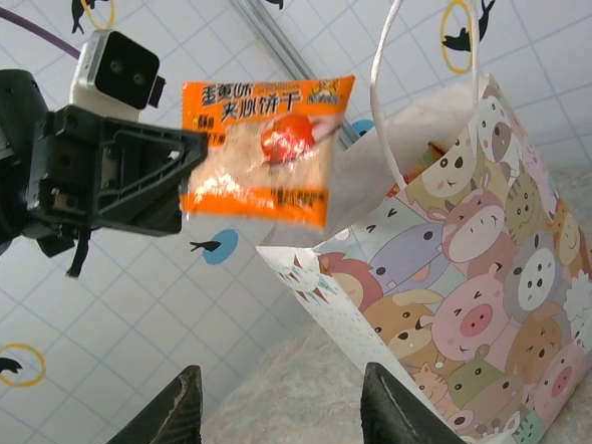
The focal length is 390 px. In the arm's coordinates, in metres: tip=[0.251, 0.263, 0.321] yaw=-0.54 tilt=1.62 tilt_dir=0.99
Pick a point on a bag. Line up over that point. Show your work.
Bag: pixel (462, 331)
Going straight down, the gripper lands: below the picture
Error right in the picture ≈ 0.037 m
Error up in the picture ≈ 0.154 m
Picture right, in the arm's axes = (cos(yaw), sin(yaw)) = (cos(-0.54), sin(-0.54)) = (0.858, -0.514)
Picture up, in the arm's axes = (-sin(yaw), cos(yaw)) = (0.514, 0.858)
Move = error right × picture right + error up × picture up = 0.037 × (0.858, -0.514) + 0.154 × (0.514, 0.858) = (0.111, 0.113) m
Target = tip + move = (0.251, 0.263) + (0.111, 0.113) = (0.362, 0.376) m
Distance to move = √(0.111² + 0.113²) = 0.158 m
Lined up to begin with (within 0.02 m)? 0.158 ≥ 0.02, so no
